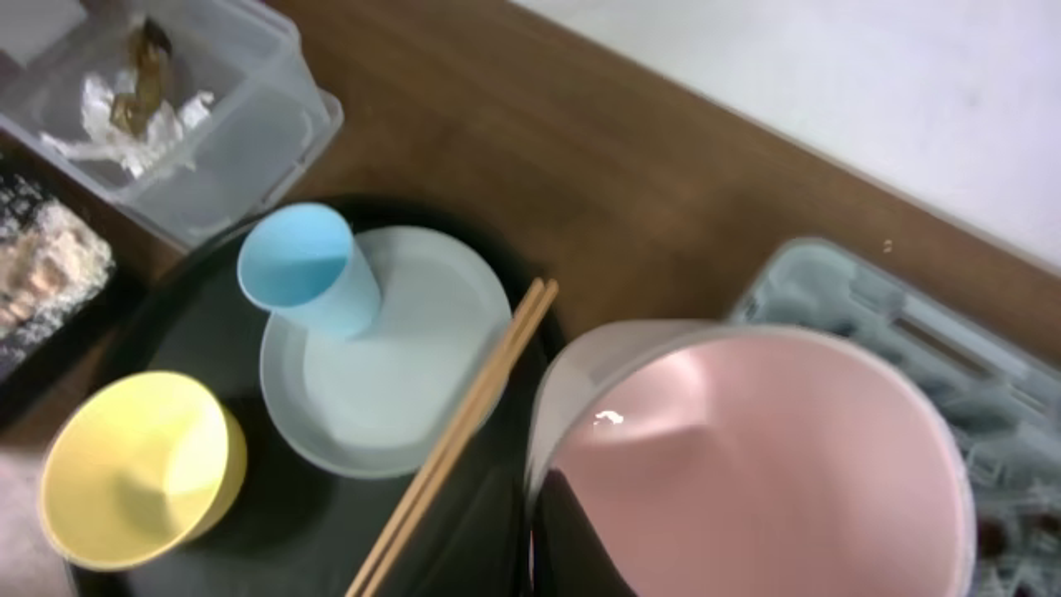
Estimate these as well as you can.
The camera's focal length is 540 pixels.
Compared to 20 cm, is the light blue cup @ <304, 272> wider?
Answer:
no
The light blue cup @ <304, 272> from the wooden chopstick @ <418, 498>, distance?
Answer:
roughly 17.7 cm
